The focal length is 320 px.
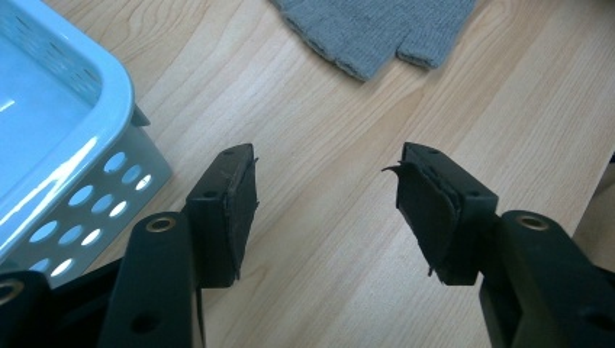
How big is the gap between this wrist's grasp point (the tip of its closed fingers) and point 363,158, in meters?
0.08

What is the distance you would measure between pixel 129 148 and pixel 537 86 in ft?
0.80

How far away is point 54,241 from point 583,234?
27.1 centimetres

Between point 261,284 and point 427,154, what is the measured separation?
101 mm

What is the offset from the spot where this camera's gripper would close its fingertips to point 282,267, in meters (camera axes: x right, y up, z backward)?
(-0.017, -0.051, -0.050)

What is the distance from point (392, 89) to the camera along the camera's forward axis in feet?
0.64

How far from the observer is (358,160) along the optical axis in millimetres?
179

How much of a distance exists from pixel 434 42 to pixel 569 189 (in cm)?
12.2

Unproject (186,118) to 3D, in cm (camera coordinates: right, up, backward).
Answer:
(-6.7, 3.1, -17.4)

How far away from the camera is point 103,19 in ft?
0.61

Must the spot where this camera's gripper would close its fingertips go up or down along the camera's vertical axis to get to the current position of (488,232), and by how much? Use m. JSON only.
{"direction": "down", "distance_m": 0.019}

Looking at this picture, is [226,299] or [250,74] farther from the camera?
[250,74]

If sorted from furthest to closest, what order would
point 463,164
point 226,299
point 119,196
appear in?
point 463,164
point 226,299
point 119,196

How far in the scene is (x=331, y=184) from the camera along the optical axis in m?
0.17

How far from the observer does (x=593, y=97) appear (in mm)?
213

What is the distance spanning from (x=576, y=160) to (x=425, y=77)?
0.11 metres

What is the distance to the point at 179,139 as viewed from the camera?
0.17m

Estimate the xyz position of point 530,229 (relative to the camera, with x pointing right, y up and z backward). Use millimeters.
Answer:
(49, -12, -68)

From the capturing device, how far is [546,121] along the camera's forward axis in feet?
0.67

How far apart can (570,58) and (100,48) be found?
28.3 cm

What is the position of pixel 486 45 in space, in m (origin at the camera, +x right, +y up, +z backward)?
(0.123, 0.089, -0.216)

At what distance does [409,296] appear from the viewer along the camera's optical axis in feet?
0.53

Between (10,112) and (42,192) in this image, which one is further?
(10,112)

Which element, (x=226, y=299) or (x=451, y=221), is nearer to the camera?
(x=451, y=221)

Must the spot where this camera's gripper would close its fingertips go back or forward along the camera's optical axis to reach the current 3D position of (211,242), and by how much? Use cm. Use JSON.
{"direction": "back", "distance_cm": 2.9}

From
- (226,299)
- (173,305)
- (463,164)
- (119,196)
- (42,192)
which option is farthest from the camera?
(463,164)

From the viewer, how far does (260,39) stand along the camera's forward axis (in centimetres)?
19.5
